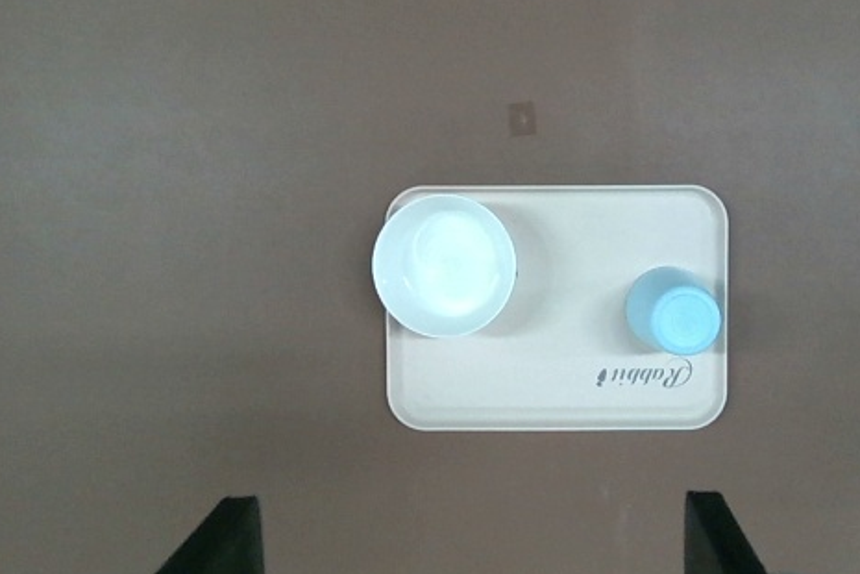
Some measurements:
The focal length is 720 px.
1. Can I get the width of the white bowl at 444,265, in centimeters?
~12.0 cm
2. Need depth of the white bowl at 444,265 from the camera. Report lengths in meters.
~0.633 m
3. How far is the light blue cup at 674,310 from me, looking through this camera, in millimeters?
~560 mm
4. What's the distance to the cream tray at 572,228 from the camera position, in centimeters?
~64.8 cm
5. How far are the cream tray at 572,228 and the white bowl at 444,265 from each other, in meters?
~0.119 m
